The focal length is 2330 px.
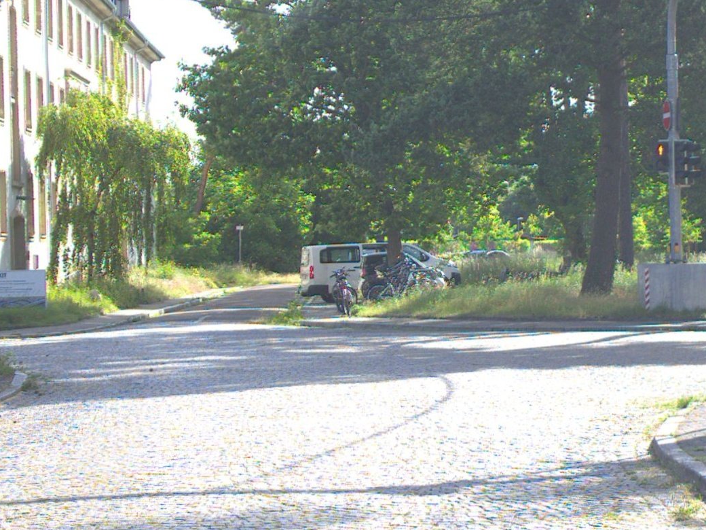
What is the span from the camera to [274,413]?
21657 mm

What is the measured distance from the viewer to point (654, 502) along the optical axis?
14.3 meters

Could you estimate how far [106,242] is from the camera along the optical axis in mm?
77484

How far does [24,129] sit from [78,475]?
55.7m

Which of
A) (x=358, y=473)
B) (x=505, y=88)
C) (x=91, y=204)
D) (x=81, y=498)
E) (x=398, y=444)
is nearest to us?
(x=81, y=498)

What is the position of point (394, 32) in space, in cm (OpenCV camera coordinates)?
(110, -622, 6260)

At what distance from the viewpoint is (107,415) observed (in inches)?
880

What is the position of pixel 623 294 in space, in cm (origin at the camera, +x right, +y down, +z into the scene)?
(619, 68, 5319)

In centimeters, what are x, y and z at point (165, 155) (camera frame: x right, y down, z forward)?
(-610, -355, 7563)

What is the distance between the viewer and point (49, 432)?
21.0 metres

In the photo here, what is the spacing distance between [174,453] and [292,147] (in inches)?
1853

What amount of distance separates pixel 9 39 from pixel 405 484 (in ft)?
181

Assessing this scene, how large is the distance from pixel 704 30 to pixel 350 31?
1731 cm

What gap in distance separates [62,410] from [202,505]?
9773 mm

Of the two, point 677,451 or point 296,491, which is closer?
point 296,491

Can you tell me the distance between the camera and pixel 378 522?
1311cm

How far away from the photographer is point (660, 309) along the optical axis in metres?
45.2

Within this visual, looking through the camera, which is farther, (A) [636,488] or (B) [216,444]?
(B) [216,444]

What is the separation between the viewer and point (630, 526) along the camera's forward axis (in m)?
13.0

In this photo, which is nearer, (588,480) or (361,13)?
(588,480)

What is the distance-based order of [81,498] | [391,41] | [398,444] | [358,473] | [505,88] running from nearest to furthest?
[81,498]
[358,473]
[398,444]
[505,88]
[391,41]

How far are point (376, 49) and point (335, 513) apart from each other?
5252cm

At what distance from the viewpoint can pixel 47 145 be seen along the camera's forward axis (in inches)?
3003
